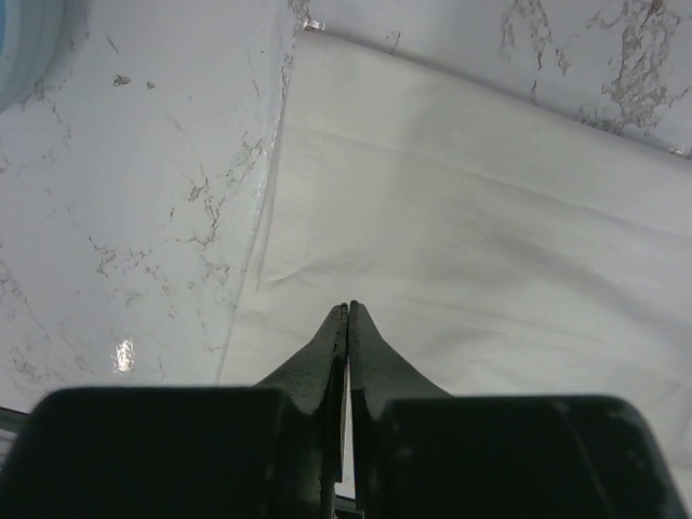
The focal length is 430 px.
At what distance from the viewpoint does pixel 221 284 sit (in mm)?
284

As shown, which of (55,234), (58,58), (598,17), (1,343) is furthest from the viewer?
(1,343)

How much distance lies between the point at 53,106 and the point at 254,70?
0.116 meters

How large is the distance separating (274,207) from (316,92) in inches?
2.76

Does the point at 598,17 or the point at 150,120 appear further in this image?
the point at 150,120

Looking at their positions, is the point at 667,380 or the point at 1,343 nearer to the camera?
the point at 667,380

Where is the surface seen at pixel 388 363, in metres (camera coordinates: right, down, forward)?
(0.008, 0.022, 0.092)

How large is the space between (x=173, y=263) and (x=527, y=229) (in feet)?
0.726

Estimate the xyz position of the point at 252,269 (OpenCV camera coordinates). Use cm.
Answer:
(-6.4, 0.6, 27.4)

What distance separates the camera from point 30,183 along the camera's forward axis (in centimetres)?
25.4

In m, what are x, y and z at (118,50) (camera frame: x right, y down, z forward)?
(-0.117, -0.106, 0.210)

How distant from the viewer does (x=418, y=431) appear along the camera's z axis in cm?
3.2

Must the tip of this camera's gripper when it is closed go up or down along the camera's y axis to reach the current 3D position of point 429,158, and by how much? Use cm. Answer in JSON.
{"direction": "up", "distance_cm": 7.3}

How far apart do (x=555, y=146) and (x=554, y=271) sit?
0.258 ft

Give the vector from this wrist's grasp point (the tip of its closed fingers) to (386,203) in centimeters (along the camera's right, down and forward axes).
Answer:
(2.1, -5.1, 9.2)

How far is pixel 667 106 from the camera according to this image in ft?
0.662

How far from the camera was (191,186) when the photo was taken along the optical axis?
247 millimetres

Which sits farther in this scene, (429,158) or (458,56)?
(429,158)

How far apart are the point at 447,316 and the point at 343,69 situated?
16.4 cm

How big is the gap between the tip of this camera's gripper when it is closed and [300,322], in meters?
0.152

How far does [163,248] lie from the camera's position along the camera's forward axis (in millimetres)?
271

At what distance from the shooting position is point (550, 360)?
29.3cm

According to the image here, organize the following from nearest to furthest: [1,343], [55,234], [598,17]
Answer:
[598,17], [55,234], [1,343]

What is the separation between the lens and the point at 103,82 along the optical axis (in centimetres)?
21.9

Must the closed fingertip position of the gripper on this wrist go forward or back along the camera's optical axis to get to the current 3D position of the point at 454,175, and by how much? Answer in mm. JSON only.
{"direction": "forward", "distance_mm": 80}

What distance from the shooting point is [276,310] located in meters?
0.291

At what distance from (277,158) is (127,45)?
9.0 cm
